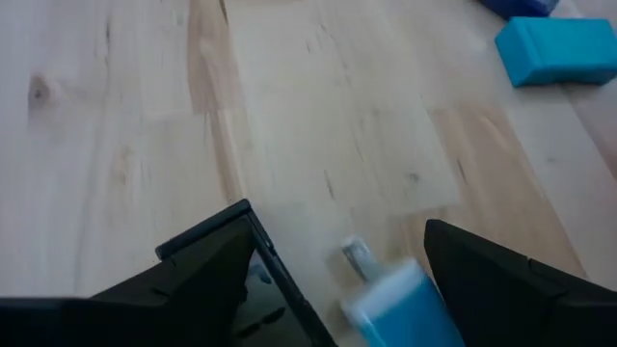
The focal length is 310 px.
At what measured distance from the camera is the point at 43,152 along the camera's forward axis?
0.113 meters

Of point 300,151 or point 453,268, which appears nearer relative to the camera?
point 453,268

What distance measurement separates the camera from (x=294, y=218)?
0.391ft

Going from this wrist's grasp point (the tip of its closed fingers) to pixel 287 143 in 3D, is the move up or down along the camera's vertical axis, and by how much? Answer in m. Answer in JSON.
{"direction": "up", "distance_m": 0.033}

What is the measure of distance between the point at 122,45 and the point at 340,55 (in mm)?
95

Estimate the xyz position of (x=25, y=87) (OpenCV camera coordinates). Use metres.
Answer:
(-0.111, -0.035, 0.120)

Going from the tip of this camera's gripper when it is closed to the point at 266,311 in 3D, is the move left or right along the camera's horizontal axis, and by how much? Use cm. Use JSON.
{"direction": "left", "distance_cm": 2.3}

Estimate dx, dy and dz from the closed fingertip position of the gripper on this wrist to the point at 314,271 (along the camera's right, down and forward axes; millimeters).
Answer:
(-9, 16, 5)

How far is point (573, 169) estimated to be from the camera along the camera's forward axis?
14.4 centimetres

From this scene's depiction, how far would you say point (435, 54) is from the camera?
0.153 m

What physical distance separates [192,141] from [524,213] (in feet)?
0.468

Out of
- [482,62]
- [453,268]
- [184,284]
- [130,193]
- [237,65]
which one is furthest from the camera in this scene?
[482,62]

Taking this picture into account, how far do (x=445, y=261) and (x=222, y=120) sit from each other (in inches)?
3.81

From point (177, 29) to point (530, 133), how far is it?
17.0 cm

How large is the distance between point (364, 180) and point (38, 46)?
14.4 centimetres

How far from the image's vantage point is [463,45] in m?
0.158

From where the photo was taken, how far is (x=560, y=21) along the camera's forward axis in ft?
0.497

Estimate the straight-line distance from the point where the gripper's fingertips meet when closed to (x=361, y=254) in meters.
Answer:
0.015

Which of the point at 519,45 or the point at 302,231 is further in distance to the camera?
the point at 519,45

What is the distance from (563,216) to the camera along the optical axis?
13.6 centimetres

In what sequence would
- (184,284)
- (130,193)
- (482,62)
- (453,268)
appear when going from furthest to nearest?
(482,62)
(130,193)
(453,268)
(184,284)

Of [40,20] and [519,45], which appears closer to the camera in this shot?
[40,20]

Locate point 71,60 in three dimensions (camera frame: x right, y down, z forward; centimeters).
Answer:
(-9.8, -4.7, 12.6)

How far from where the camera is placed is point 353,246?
11.8cm

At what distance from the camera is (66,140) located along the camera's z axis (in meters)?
0.116

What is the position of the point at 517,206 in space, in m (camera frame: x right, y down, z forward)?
(0.089, 0.013, 0.134)
